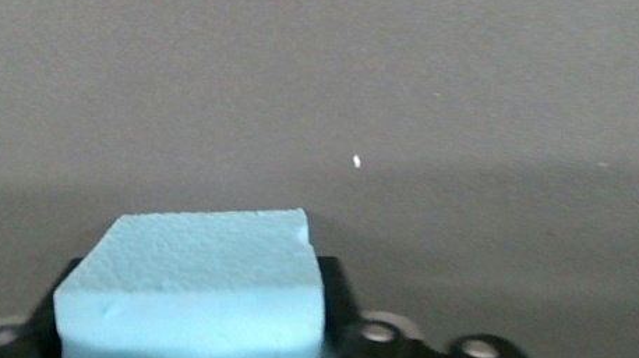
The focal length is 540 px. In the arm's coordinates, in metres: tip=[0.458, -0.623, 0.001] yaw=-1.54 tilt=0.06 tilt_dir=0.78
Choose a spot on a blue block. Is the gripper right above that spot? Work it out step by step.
Blue block: pixel (190, 318)
Going straight down, the gripper lands at: (206, 304)
Offset right in the image ≈ 0.003 m
Offset up in the image ≈ 0.019 m (as if seen from straight overhead; perspective puts the point's pixel below the landing spot)
Image right, in the arm's axes = (cos(yaw), sin(yaw)) = (cos(-1.54), sin(-1.54)) = (0.031, -1.000)
Image up, in the arm's axes = (-sin(yaw), cos(yaw)) = (1.000, 0.031)
Move = offset right × image right + offset up × image up = 0.003 × (0.031, -1.000) + 0.019 × (1.000, 0.031) = (0.019, -0.002) m
Goal = tip + move = (0.458, -0.623) + (0.019, -0.002) = (0.477, -0.625) m
Distance to move = √(0.019² + (-0.002)²) = 0.019 m
Lined up (within 0.02 m)? 0.019 < 0.02, so yes
